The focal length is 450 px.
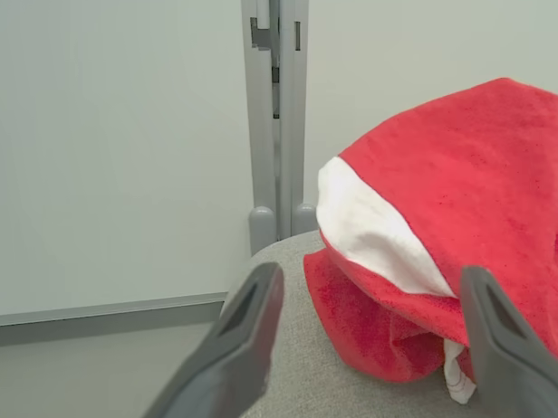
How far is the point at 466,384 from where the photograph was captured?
0.224 meters

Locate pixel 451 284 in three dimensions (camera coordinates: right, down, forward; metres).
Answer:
(0.069, 0.030, 0.168)

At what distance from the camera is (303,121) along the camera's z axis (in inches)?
25.37

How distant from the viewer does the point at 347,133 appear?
659 mm

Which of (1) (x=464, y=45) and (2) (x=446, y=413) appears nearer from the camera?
(2) (x=446, y=413)

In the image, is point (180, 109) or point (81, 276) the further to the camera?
point (81, 276)

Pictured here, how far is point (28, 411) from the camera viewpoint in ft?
2.162

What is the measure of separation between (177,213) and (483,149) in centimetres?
54.5

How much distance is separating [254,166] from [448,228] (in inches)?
19.82

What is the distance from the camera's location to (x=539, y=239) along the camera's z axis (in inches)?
6.74

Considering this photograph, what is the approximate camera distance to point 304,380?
272 millimetres

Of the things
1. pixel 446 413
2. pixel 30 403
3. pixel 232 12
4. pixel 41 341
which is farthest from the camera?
pixel 41 341

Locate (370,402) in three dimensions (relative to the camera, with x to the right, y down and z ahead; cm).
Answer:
(5.2, 11.2, 24.4)

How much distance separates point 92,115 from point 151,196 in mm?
130

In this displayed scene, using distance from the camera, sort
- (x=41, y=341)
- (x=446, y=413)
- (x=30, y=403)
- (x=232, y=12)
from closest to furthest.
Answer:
(x=446, y=413)
(x=232, y=12)
(x=30, y=403)
(x=41, y=341)

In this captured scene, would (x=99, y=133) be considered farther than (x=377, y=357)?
Yes

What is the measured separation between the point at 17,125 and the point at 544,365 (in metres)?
0.665

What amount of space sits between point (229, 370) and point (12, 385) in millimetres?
763

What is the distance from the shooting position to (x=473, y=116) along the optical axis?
0.219 meters

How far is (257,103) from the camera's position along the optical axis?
62.9 cm

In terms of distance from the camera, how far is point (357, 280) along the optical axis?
0.193 meters

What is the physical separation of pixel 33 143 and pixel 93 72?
0.405 ft

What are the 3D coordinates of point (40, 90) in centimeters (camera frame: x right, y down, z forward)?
(-28.4, -14.2, 59.3)
